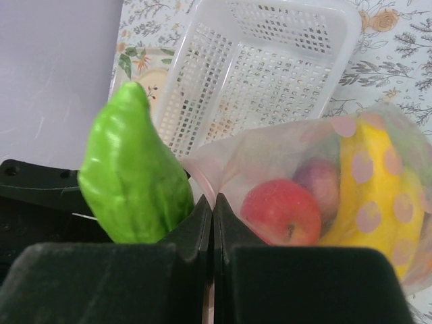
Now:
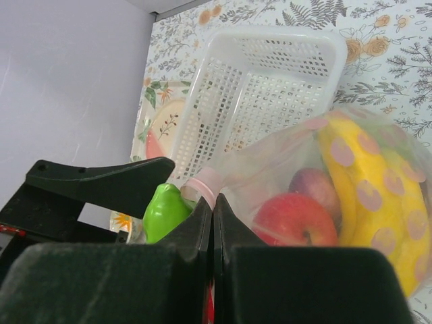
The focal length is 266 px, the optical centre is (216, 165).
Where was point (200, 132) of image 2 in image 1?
[184, 109]
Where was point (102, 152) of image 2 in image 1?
[71, 126]
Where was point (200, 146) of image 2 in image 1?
[184, 125]
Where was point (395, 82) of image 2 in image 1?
[401, 62]
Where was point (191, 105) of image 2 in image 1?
[174, 78]
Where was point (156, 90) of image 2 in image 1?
[131, 58]
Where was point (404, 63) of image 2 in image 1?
[413, 42]
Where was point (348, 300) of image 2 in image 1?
on the gripper
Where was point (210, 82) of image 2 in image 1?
[196, 52]
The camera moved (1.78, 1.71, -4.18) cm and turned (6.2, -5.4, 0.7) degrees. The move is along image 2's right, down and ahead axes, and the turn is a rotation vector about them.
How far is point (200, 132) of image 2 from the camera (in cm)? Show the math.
Match in image 1: (184, 109)
Lens distortion: small
Without the rotation = (184, 109) rotated by (-6.2, 5.4, -0.7) degrees = (209, 139)
Disparity in x = 209 - 200 = 9 px, too small to triangulate
Depth by eye ≈ 53.3 cm
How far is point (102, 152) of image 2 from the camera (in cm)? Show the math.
Match in image 1: (71, 126)
Lens distortion: small
Without the rotation = (71, 126) rotated by (-6.2, 5.4, -0.7) degrees = (103, 158)
Disparity in y = 158 - 152 = 6 px, too small to triangulate
Depth by eye ≈ 80.3 cm
